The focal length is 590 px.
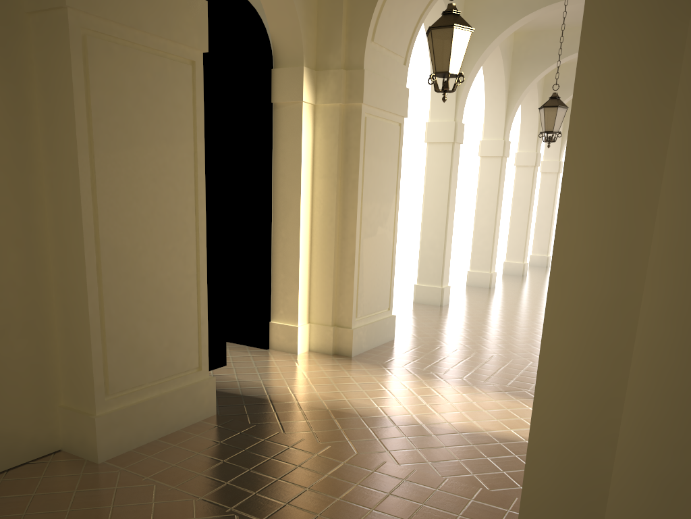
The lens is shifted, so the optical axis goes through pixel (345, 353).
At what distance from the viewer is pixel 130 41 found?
4798 mm

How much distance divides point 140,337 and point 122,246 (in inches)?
32.7

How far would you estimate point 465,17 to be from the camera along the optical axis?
12.1 metres

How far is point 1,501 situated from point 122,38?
3734mm

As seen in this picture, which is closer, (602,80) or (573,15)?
(602,80)

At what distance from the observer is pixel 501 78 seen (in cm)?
1518

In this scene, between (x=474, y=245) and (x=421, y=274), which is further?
(x=474, y=245)

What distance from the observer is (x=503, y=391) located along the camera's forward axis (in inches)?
299

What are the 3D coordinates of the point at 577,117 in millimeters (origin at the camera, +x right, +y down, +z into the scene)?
(1094, -1109, 2781)

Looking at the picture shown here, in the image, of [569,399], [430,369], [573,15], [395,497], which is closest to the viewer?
[569,399]

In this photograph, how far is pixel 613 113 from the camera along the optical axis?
2706 millimetres

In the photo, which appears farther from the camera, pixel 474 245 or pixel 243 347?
pixel 474 245

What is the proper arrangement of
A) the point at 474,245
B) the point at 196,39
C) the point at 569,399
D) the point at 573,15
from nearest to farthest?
the point at 569,399 < the point at 196,39 < the point at 573,15 < the point at 474,245

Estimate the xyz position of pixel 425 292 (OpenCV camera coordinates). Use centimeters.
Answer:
(186, -143, 1372)

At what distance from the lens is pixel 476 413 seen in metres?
6.77

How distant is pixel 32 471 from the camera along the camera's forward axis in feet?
16.3

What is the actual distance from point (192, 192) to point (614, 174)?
13.2ft

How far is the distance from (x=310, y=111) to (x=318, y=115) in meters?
0.14

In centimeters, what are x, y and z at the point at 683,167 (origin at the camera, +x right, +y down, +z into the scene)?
(101, -56, 177)

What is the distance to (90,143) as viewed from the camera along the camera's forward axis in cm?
466

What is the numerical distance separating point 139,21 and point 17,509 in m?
3.93

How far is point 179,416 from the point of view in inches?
233

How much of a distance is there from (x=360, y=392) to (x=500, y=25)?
8.88 m
